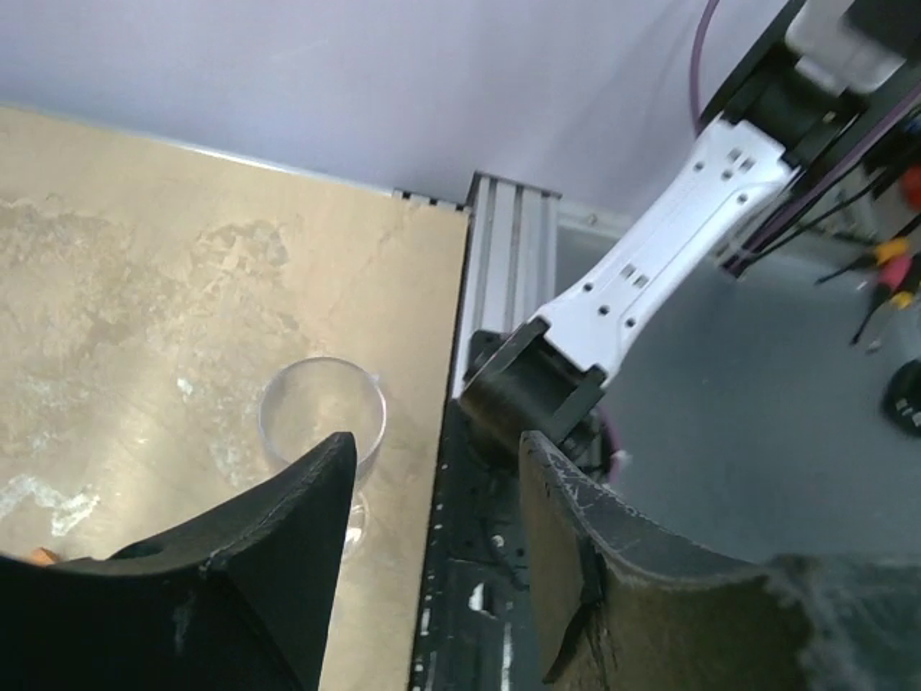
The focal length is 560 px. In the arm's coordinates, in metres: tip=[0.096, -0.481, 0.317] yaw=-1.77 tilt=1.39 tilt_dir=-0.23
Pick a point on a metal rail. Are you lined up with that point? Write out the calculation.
Metal rail: pixel (504, 259)
Where the gripper would land if it went straight down: (373, 601)
Gap right in the picture ≈ 0.105 m
Gap up in the picture ≈ 0.321 m
Picture right, in the arm's axes = (cos(yaw), sin(yaw)) = (cos(-1.77), sin(-1.77)) = (-0.198, -0.980)
Picture up, in the arm's axes = (-sin(yaw), cos(yaw)) = (0.980, -0.198)
Move = gap right * picture right + gap up * picture up = 0.105 * (-0.198, -0.980) + 0.321 * (0.980, -0.198) = (0.294, -0.166) m
Target = tip + move = (0.096, -0.481) + (0.294, -0.166) = (0.390, -0.647) m
Distance to move = sqrt(0.294^2 + (-0.166)^2) = 0.338 m
Lined up (within 0.02 m)? 0.338 >= 0.02, so no
